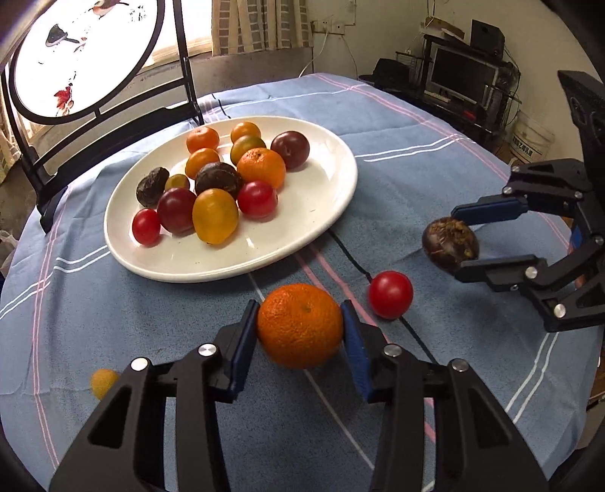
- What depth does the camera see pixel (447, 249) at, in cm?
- 11.8 centimetres
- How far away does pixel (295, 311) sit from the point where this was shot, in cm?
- 10.0 centimetres
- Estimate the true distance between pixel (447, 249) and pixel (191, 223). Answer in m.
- 0.185 metres
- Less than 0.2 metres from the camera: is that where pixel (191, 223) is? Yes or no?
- yes
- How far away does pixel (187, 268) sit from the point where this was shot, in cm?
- 15.4 centimetres
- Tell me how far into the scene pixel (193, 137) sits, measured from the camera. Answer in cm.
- 24.1 centimetres
